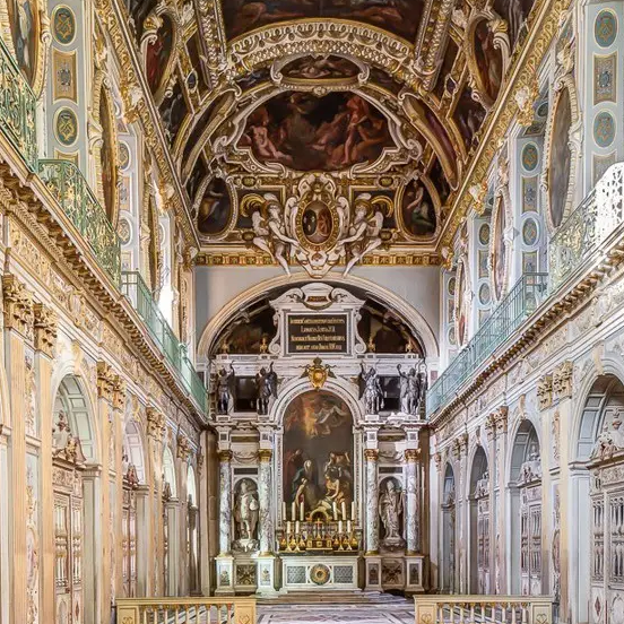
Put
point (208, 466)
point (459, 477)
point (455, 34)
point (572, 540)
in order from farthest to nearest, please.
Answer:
point (208, 466)
point (459, 477)
point (455, 34)
point (572, 540)

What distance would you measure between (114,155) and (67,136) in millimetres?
2786

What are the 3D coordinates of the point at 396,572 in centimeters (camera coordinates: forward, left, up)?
(3485, -240, -743)

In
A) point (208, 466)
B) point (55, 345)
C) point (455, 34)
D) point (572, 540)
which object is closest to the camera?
point (55, 345)

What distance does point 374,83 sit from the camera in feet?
97.7

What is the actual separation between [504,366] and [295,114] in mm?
11821

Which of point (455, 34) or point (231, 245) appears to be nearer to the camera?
point (455, 34)

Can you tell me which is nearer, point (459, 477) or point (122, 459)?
point (122, 459)

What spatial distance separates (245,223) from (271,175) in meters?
1.57

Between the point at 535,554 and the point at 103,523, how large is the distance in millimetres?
8121

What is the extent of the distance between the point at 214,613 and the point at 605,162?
46.3 ft

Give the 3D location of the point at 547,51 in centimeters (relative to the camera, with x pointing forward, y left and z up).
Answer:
(1945, -379, 419)

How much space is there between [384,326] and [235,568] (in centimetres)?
834

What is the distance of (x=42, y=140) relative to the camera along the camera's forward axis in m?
15.1

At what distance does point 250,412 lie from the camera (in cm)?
3595

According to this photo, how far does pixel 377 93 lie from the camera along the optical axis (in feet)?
99.1

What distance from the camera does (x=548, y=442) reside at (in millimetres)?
19676

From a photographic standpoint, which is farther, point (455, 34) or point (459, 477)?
point (459, 477)

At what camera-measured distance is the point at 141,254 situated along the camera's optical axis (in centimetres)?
2263

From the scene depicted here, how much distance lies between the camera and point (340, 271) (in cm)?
3460

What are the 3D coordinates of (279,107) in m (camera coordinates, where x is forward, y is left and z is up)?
(32.38, 0.86, 5.44)

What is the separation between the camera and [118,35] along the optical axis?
19168 mm

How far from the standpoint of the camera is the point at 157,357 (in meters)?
23.6
